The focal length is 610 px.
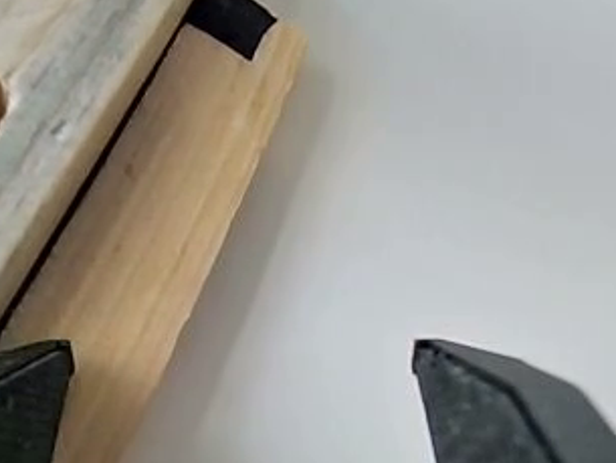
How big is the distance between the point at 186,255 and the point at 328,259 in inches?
1.35

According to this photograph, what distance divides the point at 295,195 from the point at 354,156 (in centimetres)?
1.9

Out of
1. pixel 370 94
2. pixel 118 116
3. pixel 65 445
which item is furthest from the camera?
pixel 370 94

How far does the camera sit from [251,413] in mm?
115

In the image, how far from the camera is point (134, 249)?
115 millimetres

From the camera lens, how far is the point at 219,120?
133 mm

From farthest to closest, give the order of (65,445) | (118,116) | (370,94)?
(370,94), (118,116), (65,445)

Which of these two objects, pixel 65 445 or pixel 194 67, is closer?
pixel 65 445

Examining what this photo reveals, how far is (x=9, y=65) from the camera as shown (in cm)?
11.2

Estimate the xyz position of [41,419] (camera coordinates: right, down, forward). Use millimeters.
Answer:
(-39, 27, 84)

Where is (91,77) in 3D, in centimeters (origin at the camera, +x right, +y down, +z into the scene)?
(-4.0, -2.8, 11.6)

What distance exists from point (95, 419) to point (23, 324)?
0.069 feet

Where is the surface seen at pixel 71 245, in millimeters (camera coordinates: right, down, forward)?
(-44, 3, 112)

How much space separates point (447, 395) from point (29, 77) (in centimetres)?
9.0

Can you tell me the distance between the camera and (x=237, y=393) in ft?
0.381

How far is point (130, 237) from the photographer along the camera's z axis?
0.116m

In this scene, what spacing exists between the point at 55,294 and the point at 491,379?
7.5cm

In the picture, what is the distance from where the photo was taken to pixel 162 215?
12.0cm

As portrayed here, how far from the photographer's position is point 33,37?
0.116 meters

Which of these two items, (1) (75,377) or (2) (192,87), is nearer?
(1) (75,377)

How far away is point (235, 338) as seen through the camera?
0.122 m

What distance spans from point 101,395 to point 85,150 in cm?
4.4

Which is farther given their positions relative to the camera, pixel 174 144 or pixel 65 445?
pixel 174 144
